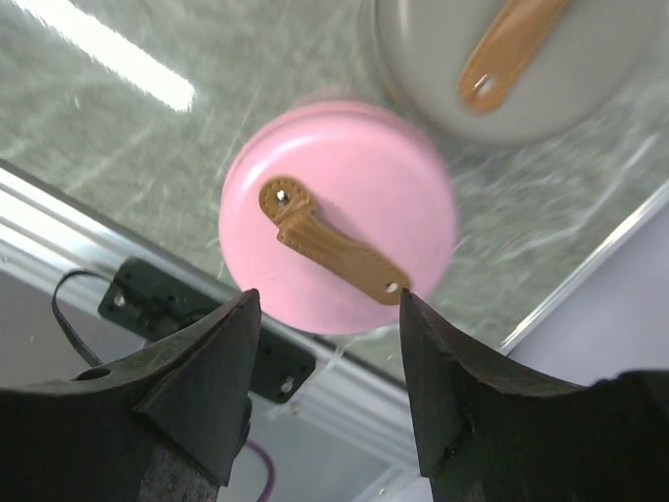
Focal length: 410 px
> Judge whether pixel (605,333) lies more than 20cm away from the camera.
Yes.
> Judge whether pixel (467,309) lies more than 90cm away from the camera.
No.
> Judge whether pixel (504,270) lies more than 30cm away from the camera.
Yes.
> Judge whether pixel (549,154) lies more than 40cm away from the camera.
No.
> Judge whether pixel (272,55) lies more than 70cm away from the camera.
No.
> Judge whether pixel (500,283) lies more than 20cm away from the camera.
Yes.
